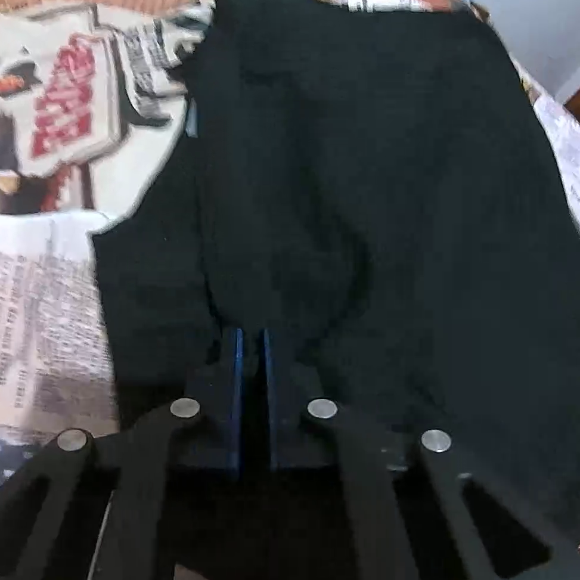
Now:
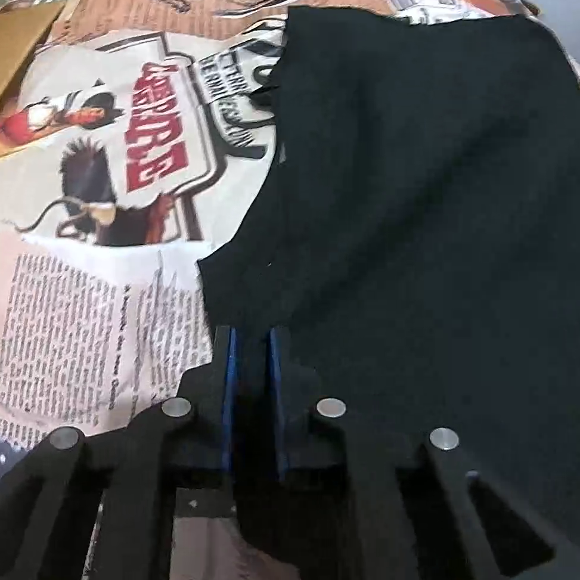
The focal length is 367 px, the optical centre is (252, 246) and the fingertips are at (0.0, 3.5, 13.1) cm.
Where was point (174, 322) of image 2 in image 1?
[61, 293]
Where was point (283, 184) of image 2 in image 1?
[195, 159]
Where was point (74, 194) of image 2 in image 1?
out of view
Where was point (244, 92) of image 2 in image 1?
[163, 65]
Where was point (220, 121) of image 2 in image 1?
[132, 92]
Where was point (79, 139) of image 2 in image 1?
out of view
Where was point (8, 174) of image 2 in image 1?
out of view
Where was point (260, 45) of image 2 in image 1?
[186, 19]
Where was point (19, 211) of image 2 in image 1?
out of view
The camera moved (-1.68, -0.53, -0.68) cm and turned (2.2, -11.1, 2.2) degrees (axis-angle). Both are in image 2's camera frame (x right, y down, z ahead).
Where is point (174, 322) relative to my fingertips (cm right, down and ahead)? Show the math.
Match in image 1: (61, 293)
Lens distortion: too large to triangulate
Depth ~ 15.8 cm
Right of the camera ~ -3.5 cm
Down from the camera ~ 3.4 cm
Offset = (right, down, depth) - fingertips = (-3.5, 3.4, 15.8) - (0.0, 3.5, 13.1) = (-3.5, -0.1, 2.7) cm
Would the fingertips close on that exact spot? no
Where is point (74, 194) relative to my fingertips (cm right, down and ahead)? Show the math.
Match in image 1: out of view, so can't triangulate
Depth ~ 19.1 cm
Right of the camera ~ -10.2 cm
Down from the camera ~ -3.0 cm
Offset = (right, down, depth) - fingertips = (-10.2, -3.0, 19.1) - (0.0, 3.5, 13.1) = (-10.2, -6.5, 6.0) cm
Would the fingertips close on that exact spot? no
